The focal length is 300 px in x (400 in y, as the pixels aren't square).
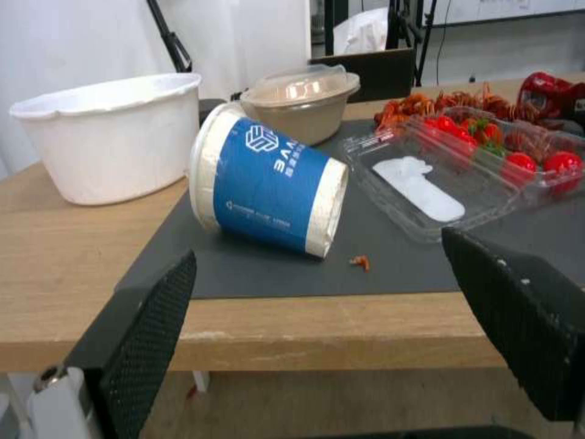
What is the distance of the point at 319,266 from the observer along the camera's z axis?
9.32 inches

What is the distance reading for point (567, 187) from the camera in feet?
0.878

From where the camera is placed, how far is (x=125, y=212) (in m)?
0.349

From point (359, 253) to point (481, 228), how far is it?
107 mm

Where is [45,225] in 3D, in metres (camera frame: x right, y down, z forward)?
(-0.290, 0.003, 0.345)

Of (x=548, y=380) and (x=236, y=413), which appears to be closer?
(x=548, y=380)

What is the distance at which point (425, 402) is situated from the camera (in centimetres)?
97.6

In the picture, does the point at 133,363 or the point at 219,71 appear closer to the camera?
the point at 133,363

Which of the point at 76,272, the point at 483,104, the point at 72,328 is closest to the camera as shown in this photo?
the point at 72,328

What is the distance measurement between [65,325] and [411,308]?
0.249m

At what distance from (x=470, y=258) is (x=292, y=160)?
0.157 m

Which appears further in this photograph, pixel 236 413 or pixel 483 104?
pixel 236 413

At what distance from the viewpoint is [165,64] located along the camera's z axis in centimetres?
76.0

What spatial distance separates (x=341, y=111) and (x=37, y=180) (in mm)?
482

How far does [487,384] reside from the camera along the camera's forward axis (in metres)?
1.000

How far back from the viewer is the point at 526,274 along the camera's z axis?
0.265 feet

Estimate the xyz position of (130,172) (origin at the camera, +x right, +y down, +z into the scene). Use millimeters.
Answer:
(-194, -44, 355)

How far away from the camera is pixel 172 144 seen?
37.6 cm

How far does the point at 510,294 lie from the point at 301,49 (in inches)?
27.59

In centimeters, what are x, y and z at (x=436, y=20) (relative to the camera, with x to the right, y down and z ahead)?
(110.5, -115.5, 224.2)

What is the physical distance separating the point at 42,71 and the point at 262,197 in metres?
0.883

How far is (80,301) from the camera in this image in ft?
0.775

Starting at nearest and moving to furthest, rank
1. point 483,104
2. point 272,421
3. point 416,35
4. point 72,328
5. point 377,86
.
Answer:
point 72,328, point 483,104, point 377,86, point 272,421, point 416,35
